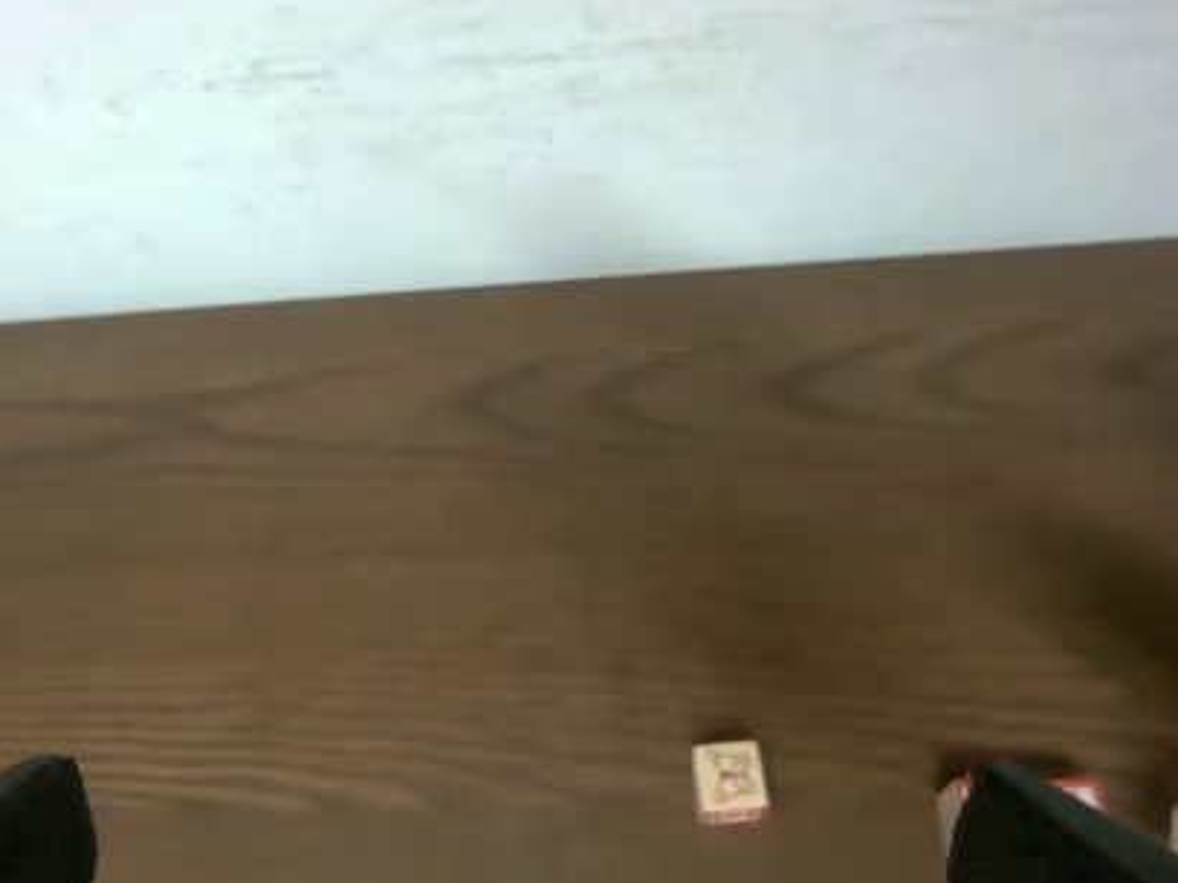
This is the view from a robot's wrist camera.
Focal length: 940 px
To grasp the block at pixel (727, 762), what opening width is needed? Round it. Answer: Roughly 3 cm.
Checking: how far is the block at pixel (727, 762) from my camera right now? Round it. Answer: That's 44 cm.
